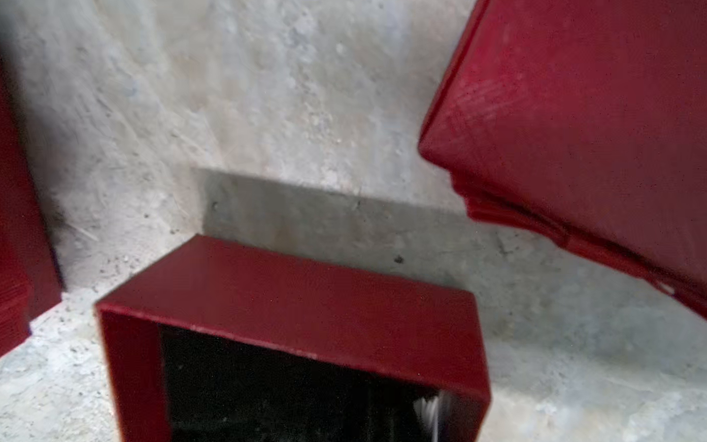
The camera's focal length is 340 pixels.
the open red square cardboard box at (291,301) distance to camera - 8 cm.
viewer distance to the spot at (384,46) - 7 cm.
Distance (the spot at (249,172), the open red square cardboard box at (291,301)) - 3 cm.
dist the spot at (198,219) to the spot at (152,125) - 3 cm.
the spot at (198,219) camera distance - 10 cm.
